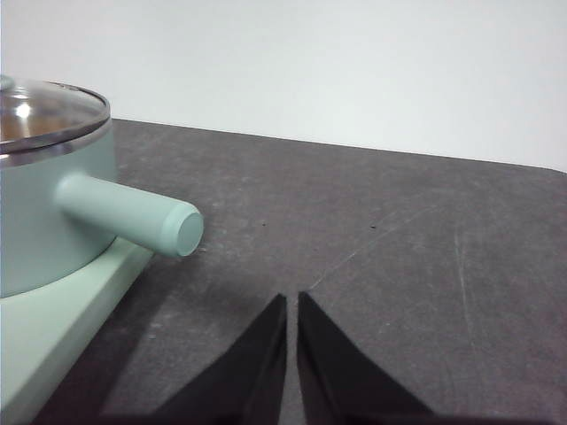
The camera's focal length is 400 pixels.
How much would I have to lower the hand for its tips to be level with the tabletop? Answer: I'd estimate 14.2 centimeters.
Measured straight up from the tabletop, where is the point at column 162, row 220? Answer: It's 11.8 centimeters up.
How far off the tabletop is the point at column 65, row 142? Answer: Its height is 14.2 centimeters.
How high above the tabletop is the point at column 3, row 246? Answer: It's 9.0 centimeters up.
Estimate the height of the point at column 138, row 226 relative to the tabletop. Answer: It's 11.1 centimeters up.
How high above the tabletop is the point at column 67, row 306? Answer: It's 5.5 centimeters up.
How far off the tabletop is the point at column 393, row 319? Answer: Its height is 0.0 centimeters.
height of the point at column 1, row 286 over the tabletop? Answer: Its height is 6.3 centimeters.
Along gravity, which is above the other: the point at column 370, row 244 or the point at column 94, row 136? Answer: The point at column 94, row 136 is higher.
